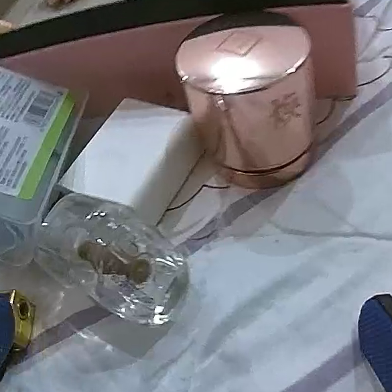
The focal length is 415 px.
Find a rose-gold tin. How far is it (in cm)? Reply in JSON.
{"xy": [246, 104], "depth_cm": 12.5}
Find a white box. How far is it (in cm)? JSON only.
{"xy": [132, 151], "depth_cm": 15.8}
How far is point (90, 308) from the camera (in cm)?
14.3
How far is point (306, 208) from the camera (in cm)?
14.2
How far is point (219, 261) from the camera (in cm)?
14.0
